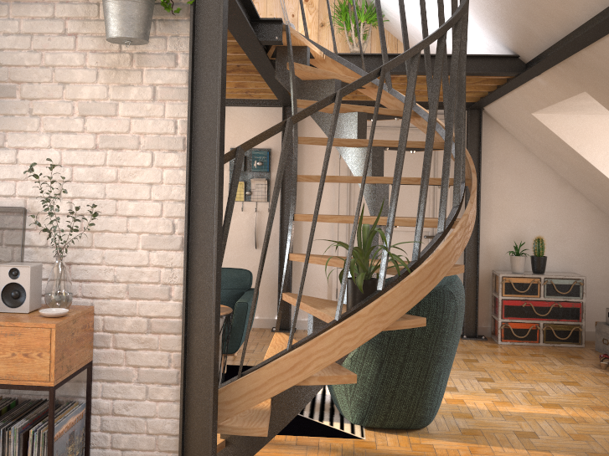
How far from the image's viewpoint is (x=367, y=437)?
457cm

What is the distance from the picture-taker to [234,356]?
6.58 m

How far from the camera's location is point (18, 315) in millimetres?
2888

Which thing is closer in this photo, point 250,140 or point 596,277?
point 250,140

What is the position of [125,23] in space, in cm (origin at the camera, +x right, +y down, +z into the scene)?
(-71, -81, 287)

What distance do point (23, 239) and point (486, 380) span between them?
4.06 metres

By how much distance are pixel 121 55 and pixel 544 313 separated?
5.54 m

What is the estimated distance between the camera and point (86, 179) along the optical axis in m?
3.18

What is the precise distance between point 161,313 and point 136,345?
0.18m

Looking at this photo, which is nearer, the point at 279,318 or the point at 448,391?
the point at 279,318

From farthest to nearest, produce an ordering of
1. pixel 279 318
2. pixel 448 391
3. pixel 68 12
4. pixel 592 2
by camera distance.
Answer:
pixel 448 391 > pixel 279 318 > pixel 592 2 > pixel 68 12

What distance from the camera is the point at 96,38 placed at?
10.3 ft

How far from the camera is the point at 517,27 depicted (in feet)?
16.1

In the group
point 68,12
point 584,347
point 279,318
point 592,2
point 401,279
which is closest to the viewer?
point 68,12

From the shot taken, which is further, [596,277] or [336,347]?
[596,277]

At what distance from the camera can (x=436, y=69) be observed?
367cm

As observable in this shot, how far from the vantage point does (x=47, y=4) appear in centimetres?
315

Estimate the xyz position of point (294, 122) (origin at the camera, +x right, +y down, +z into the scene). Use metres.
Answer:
(-0.05, -0.47, 3.31)

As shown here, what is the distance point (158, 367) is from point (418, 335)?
1846 mm

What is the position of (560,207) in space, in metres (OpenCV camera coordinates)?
(2.64, -0.22, 7.74)

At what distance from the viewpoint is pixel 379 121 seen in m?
7.76

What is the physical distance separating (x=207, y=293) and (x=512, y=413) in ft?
9.44

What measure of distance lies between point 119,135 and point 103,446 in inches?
52.8
